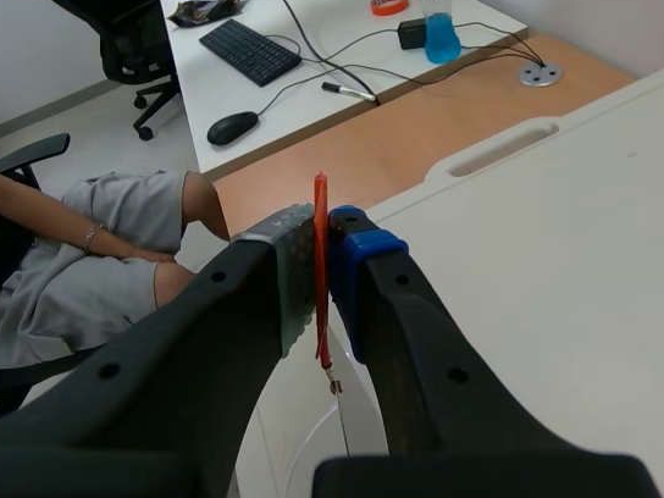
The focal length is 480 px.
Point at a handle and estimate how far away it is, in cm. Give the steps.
Pixel: (498, 148)
Edges: (425, 181), (557, 120)
Span in pixels = √((557 - 425)² + (181 - 120)²) = 145 px
Actual span ≈ 12.9 cm
Distance = focal length × actual span / span in pixels = 480 × 12.9 / 145 = 42.7 cm
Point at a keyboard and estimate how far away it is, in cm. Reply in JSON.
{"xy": [243, 48], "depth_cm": 115.3}
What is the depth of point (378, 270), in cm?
9.5
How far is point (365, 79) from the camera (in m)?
0.945
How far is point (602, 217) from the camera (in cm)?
33.5
